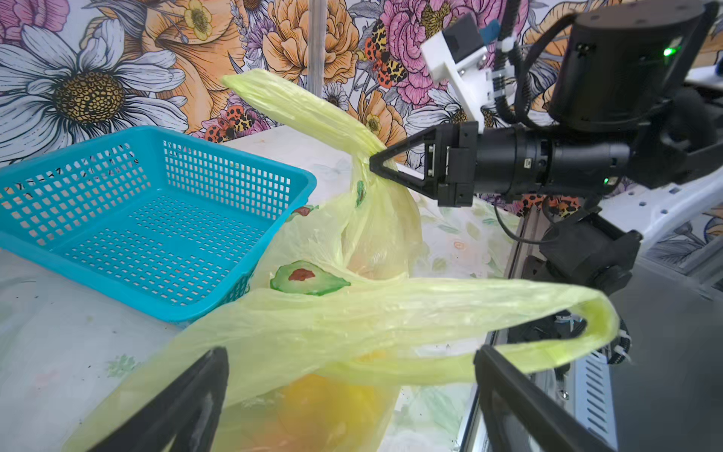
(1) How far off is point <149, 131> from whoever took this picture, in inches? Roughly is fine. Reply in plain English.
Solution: Looking through the camera, point <149, 131> is about 18 inches away.
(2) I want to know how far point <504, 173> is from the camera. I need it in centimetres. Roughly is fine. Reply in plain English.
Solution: Point <504, 173> is at a depth of 22 centimetres.
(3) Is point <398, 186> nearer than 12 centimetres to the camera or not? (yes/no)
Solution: no
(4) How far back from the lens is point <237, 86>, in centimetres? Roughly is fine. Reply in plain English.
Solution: The camera sees point <237, 86> at a depth of 20 centimetres.
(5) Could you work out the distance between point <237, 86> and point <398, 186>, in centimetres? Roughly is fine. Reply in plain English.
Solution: Measured point to point, point <237, 86> and point <398, 186> are 17 centimetres apart.
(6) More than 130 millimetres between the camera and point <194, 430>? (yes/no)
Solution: no
